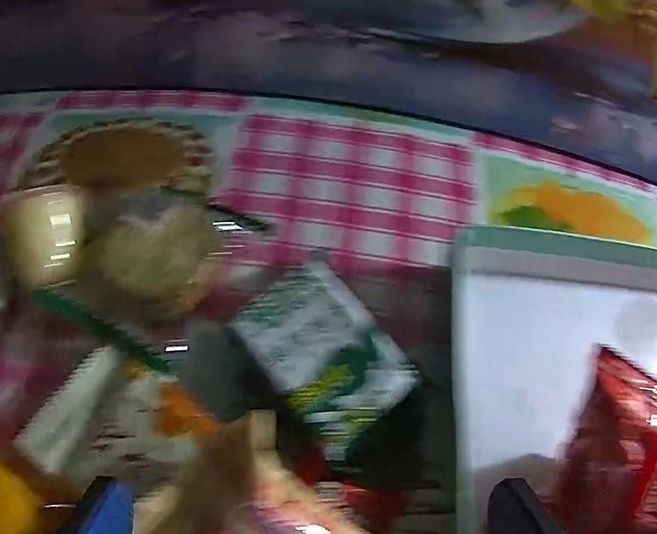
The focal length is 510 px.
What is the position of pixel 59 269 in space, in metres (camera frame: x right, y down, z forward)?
(-0.111, -0.002, 0.191)

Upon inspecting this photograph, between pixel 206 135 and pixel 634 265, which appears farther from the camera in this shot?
pixel 206 135

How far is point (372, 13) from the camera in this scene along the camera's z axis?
23.5 centimetres

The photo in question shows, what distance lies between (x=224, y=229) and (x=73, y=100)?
157 mm

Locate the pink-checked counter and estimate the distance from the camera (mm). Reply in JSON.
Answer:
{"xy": [351, 174], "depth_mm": 249}

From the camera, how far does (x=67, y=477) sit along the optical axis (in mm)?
154

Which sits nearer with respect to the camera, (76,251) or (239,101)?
(76,251)

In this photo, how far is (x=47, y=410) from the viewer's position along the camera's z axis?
167 millimetres

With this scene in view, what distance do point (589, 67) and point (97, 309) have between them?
0.869 feet

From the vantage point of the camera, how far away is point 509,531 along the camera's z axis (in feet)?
0.30

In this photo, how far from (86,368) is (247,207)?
10.3cm

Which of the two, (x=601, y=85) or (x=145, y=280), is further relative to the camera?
(x=601, y=85)

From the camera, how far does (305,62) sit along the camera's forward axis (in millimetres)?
259

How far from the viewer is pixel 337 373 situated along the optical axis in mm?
172

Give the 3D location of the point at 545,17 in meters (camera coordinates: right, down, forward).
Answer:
(0.109, -0.130, 0.221)

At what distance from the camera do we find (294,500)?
0.13 meters

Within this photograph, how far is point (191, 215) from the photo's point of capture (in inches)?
8.13

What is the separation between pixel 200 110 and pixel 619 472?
25.8 cm
